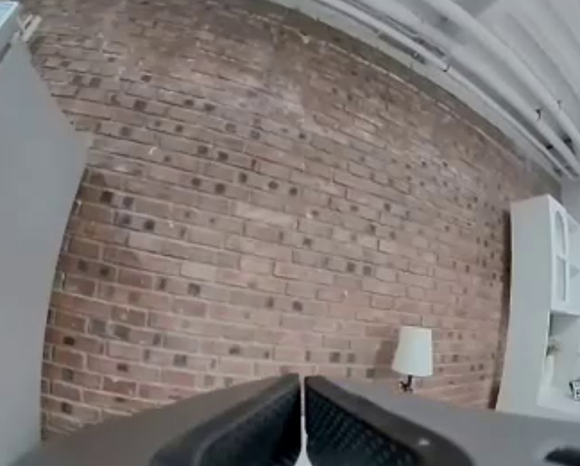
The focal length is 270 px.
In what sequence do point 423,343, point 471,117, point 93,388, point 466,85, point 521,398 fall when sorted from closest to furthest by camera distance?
point 93,388 < point 423,343 < point 521,398 < point 466,85 < point 471,117

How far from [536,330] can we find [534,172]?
147.7 centimetres

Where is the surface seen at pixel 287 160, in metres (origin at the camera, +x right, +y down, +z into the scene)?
(-0.011, -0.281, 1.024)

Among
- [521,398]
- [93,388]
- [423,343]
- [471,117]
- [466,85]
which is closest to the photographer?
[93,388]

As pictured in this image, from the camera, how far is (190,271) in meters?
0.848

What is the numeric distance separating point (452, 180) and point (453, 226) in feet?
0.880

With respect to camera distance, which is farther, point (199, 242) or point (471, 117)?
point (471, 117)

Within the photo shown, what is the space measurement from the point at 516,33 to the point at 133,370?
265.1cm

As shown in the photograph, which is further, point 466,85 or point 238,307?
point 466,85

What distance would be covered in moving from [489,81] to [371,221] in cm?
120.8

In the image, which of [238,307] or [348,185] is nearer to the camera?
[238,307]

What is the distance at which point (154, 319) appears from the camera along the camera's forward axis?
2.574ft

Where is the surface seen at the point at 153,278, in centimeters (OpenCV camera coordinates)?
(-43.9, 14.3, 80.4)

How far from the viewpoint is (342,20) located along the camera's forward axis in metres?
1.221

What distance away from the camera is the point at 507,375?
3.766 ft

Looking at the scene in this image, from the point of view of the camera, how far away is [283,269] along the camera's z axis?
3.125 feet

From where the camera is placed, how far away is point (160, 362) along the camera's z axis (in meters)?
0.765

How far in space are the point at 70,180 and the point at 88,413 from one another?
0.729m

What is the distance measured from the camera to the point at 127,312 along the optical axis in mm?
761

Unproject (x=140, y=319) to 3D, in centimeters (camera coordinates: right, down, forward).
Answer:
(-47.7, 27.1, 77.0)

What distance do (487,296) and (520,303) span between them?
198 mm

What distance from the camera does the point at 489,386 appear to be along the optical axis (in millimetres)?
1234

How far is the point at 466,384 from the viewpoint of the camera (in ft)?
3.841
